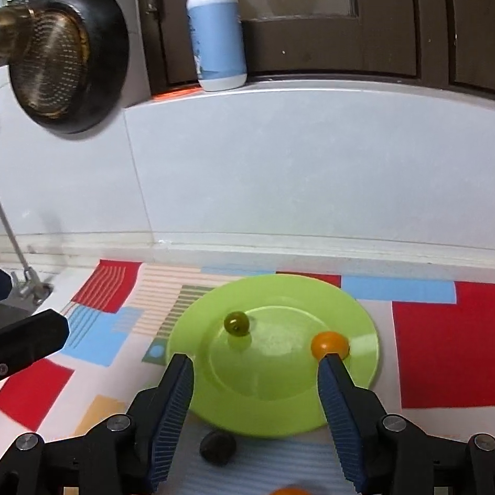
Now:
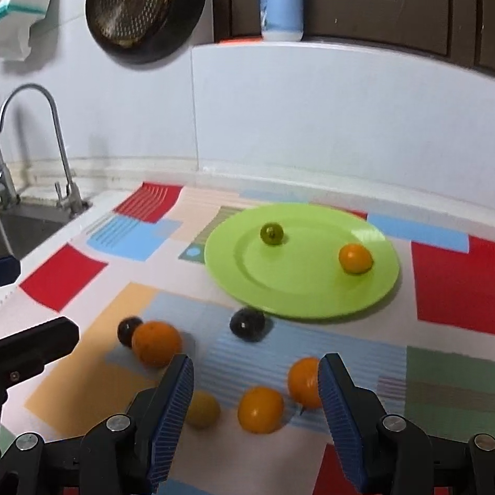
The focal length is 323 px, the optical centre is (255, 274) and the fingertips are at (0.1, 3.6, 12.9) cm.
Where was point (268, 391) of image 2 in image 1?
out of view
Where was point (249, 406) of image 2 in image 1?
out of view
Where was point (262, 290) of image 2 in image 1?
[232, 401]
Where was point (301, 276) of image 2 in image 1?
[272, 375]
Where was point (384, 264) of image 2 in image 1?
[363, 347]
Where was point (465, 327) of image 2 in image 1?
[455, 406]
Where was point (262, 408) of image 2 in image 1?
out of view
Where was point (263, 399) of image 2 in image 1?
out of view
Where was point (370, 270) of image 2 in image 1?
[347, 358]
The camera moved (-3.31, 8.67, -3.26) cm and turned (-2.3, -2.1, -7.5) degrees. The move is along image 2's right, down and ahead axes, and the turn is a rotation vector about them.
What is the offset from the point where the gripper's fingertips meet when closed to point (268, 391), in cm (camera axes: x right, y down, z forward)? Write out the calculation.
Same point in image 1: out of view, so can't triangulate
Depth by eye ≈ 20.9 cm
Right of the camera ≈ 0.9 cm
Down from the camera ≈ 7.9 cm
From the fingertips = (right, down, depth) − fingertips = (0.9, 7.9, 20.9) − (0.1, 3.6, 12.9) = (0.8, 4.3, 8.0) cm
Would closing now pinch that exact spot? no
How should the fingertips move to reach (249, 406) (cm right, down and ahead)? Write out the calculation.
Same point in image 1: out of view, so can't triangulate
Depth by eye ≈ 20.3 cm
Right of the camera ≈ -0.4 cm
Down from the camera ≈ 8.8 cm
From the fingertips = (right, down, depth) − fingertips = (-0.4, 8.8, 20.3) − (0.1, 3.6, 12.9) = (-0.5, 5.2, 7.4) cm
Would closing now pinch that exact spot? no
